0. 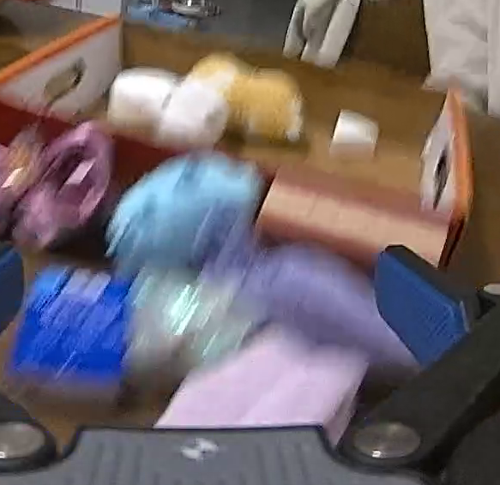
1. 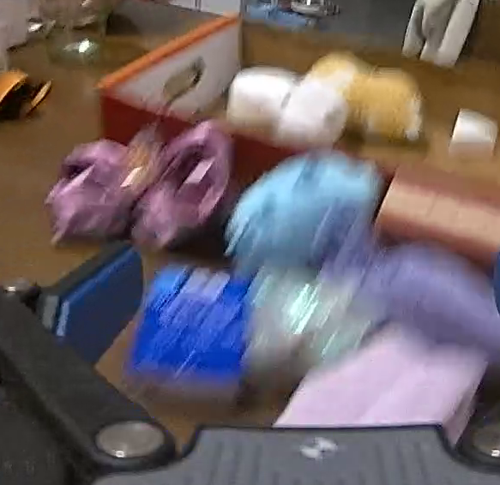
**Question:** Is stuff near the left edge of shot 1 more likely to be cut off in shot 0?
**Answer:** yes

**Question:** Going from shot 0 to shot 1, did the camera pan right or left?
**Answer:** left

